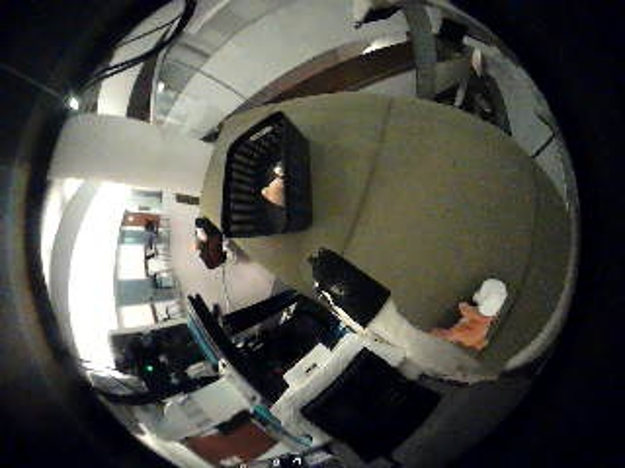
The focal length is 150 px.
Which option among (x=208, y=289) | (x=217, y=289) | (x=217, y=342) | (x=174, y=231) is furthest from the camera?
(x=174, y=231)

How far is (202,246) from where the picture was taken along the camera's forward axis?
4.382 ft

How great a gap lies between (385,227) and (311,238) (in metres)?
0.219

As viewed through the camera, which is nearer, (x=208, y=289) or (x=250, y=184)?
(x=250, y=184)

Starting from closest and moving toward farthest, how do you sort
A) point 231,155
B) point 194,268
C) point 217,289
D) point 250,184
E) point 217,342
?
point 217,342
point 231,155
point 250,184
point 217,289
point 194,268

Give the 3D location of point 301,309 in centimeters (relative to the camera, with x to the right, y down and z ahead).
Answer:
(-3.7, 34.4, 60.1)

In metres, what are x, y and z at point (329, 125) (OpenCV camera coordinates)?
(0.065, -0.362, 0.435)

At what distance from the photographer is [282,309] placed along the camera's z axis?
1.630ft

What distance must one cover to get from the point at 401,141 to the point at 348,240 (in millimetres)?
322

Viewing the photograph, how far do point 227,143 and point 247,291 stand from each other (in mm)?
1302

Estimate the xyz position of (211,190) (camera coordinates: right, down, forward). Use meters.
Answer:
(-0.657, -0.275, 0.853)

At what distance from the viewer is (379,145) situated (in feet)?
1.170

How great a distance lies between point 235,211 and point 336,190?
14.72 inches

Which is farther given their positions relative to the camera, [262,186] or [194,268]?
[194,268]

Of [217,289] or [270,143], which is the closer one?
[270,143]

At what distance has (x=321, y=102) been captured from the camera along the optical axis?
1.490ft

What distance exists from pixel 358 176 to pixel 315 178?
0.137 m

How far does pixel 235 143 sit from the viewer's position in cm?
47.1

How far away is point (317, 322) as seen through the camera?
54.2 cm

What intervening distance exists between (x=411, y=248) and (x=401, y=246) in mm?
25

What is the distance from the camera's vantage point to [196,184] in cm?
102.2

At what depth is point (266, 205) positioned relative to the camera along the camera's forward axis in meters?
0.559

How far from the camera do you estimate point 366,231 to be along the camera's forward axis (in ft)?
1.237
